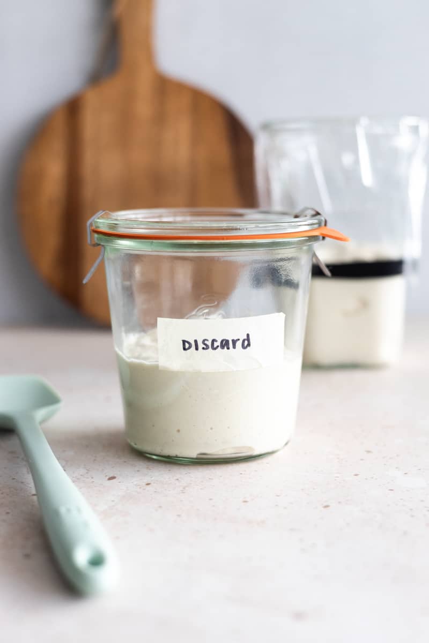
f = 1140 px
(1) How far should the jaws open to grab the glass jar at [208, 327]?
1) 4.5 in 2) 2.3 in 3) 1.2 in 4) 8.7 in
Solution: 1
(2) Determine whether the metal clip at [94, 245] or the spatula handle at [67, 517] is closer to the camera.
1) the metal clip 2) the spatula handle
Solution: 2
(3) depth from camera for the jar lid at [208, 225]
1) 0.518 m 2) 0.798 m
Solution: 1
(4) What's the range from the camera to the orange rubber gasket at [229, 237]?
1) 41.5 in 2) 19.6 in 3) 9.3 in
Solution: 2
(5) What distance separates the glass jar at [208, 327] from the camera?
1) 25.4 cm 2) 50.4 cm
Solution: 2
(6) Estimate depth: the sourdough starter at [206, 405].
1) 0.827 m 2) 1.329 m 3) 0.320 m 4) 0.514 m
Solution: 4
